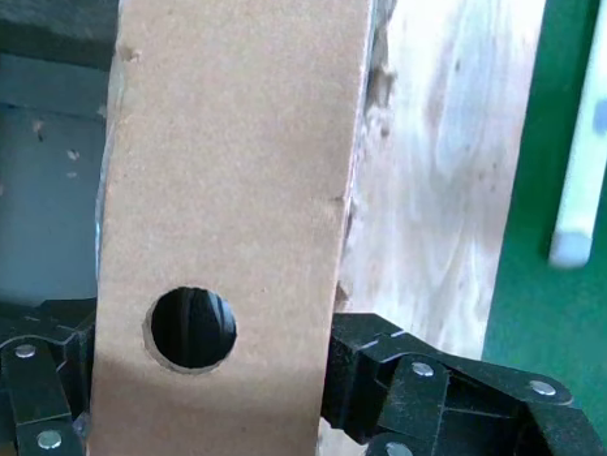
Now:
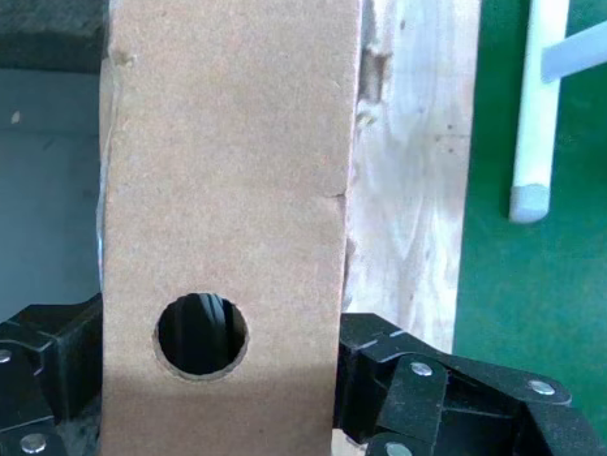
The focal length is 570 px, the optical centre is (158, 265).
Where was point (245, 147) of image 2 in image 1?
moved
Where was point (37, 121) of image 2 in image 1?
hidden
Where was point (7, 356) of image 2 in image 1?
on the gripper
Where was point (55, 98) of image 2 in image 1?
hidden
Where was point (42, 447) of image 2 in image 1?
on the gripper
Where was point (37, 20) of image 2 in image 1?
hidden
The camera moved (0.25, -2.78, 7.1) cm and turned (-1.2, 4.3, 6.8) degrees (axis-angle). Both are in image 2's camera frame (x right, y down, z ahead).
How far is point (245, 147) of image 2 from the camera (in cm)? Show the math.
Match in image 1: it moved, so can't triangulate
Depth ≈ 11.6 cm
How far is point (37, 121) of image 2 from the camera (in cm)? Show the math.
Match in image 1: hidden, so can't triangulate
Depth ≈ 40.4 cm
